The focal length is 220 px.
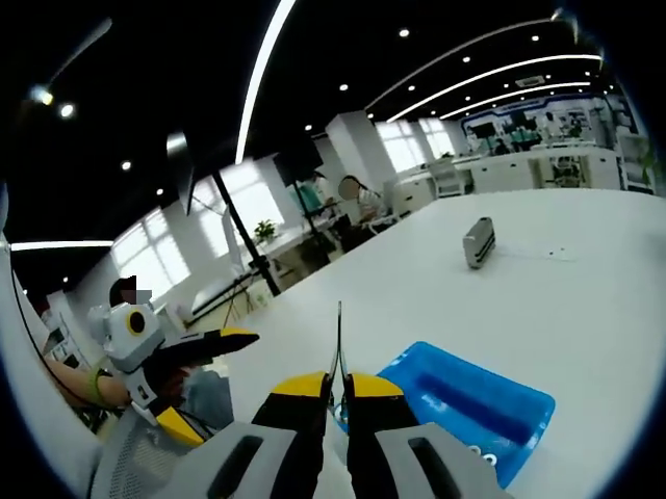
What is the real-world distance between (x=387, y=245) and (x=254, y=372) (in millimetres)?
557

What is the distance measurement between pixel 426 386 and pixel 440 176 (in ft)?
9.737

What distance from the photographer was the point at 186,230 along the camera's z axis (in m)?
3.408

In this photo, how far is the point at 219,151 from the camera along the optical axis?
316.2cm

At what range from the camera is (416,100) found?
148.51 inches

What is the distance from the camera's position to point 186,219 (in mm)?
3387

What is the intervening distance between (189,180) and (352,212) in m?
2.256

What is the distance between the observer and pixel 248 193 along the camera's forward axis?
394.4 cm

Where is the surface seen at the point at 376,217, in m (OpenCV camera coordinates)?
(0.412, -0.498, 2.173)

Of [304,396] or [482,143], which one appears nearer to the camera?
[304,396]

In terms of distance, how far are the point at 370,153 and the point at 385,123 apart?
6.882ft

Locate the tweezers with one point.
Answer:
(338, 344)

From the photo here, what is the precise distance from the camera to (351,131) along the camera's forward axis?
11.282 ft

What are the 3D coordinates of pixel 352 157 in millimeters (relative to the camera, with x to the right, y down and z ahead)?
(308, -2037, 3728)

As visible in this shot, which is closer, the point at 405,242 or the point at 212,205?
the point at 405,242

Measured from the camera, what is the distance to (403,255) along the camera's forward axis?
592 millimetres

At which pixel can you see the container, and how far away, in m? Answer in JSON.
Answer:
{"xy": [474, 399], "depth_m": 0.154}

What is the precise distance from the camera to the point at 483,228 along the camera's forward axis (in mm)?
361

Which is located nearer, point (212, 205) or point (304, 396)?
point (304, 396)
